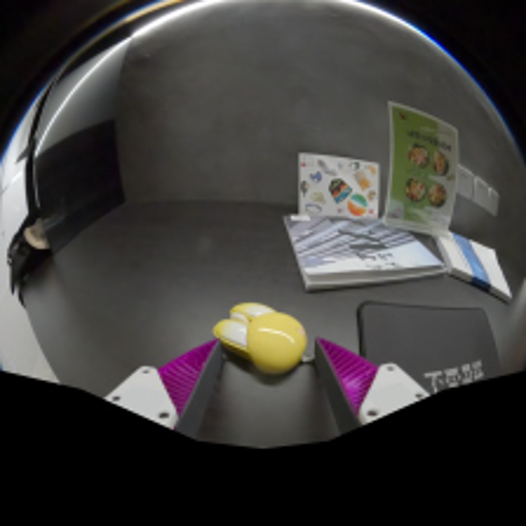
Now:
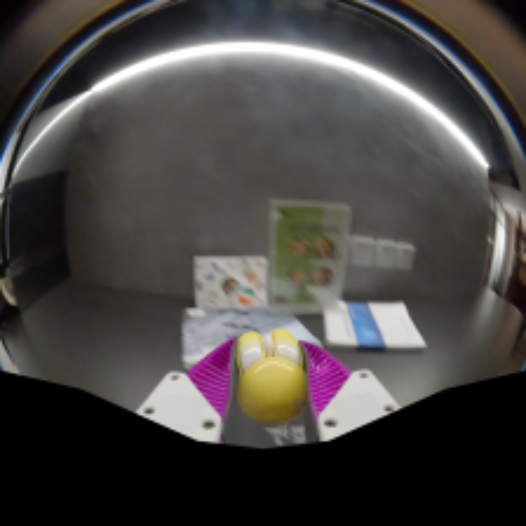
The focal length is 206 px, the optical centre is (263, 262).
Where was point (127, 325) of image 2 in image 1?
[209, 235]
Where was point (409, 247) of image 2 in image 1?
[495, 192]
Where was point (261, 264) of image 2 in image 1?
[374, 171]
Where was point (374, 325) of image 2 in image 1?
[479, 262]
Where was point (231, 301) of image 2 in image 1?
[340, 209]
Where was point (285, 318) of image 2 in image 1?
[402, 233]
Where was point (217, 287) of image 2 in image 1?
[324, 190]
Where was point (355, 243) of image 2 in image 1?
[459, 170]
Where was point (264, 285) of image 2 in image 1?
[376, 195]
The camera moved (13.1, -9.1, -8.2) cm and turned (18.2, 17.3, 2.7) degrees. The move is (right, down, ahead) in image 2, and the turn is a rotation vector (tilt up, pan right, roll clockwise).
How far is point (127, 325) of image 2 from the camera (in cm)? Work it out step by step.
Same point in image 1: (209, 235)
Lens distortion: too large to triangulate
Estimated depth: about 44.2 cm
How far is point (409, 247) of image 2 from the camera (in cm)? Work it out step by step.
Same point in image 1: (495, 192)
Lens distortion: too large to triangulate
Estimated depth: about 63.0 cm
